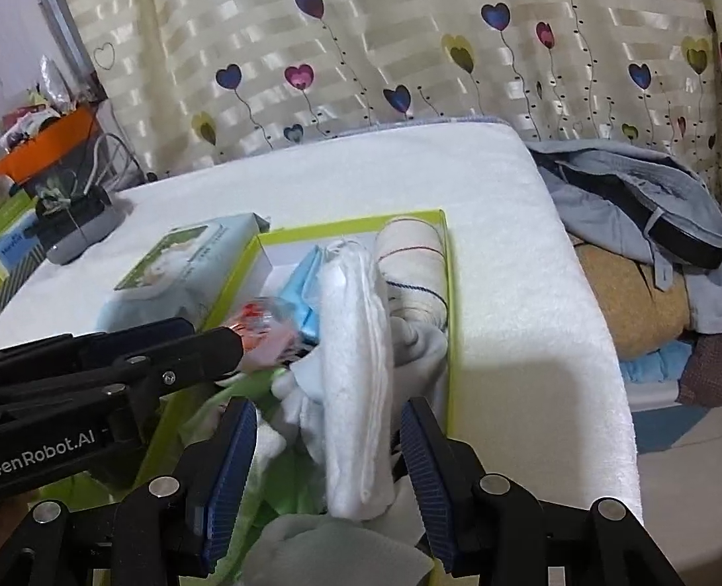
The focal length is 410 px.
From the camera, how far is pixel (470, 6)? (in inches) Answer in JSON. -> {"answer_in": 20.1}
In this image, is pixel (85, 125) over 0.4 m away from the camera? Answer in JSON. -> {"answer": true}
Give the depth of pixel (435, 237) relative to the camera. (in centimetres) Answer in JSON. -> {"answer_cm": 24.9}
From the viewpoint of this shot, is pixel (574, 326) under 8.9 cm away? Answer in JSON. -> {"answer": false}
